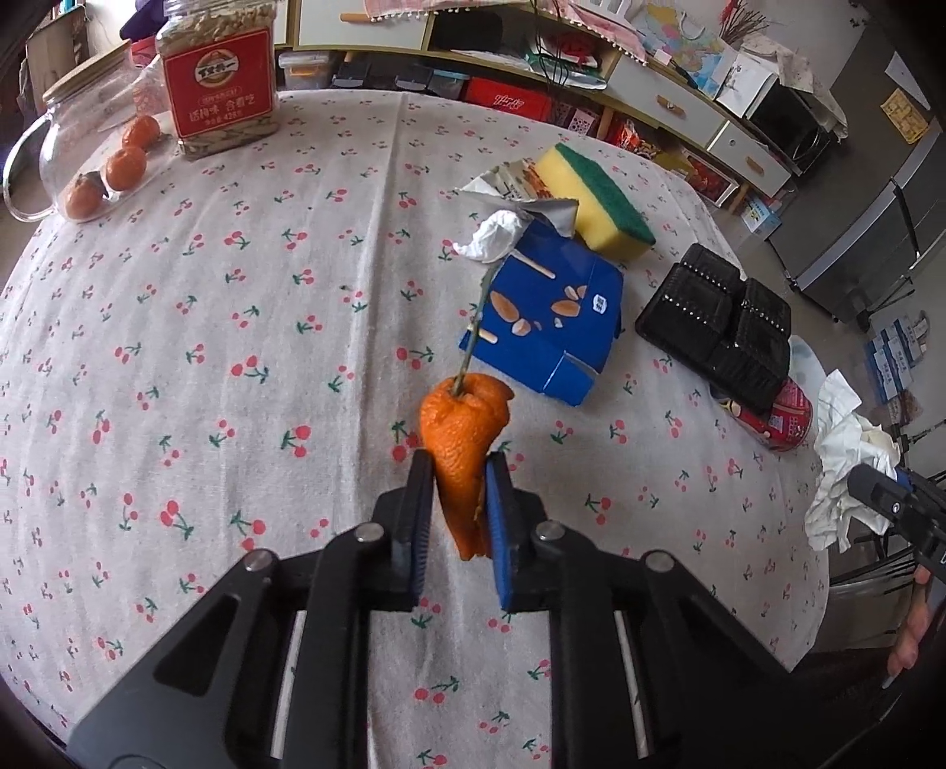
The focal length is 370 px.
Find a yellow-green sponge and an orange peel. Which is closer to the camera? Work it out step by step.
Yellow-green sponge: pixel (596, 195), depth ≈ 19.8 cm
Orange peel: pixel (463, 433), depth ≈ 11.5 cm
Depths: 11.5 < 19.8
Answer: orange peel
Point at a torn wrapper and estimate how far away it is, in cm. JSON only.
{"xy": [515, 181], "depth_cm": 22.4}
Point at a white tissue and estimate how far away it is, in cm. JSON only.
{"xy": [494, 235], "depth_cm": 18.1}
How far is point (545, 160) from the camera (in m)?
0.222
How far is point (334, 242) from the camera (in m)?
0.182
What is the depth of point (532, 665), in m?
0.116
